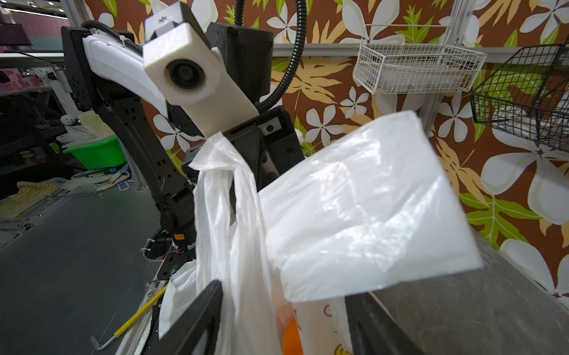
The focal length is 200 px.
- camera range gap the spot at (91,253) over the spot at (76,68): 17.6 centimeters.
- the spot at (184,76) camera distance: 11.6 centimeters.
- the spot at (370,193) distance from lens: 7.1 centimeters.
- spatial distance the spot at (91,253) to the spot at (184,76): 60.1 centimeters.
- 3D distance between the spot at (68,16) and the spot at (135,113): 37.3 centimeters.
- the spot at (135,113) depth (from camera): 37.7 centimeters.
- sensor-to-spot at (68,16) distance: 48.9 centimeters.
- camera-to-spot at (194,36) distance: 10.6 centimeters.
